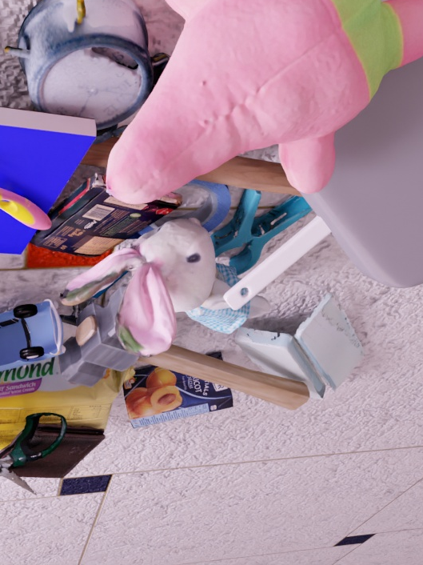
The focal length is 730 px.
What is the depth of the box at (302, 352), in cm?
88.8
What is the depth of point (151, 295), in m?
0.595
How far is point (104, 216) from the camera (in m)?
0.597
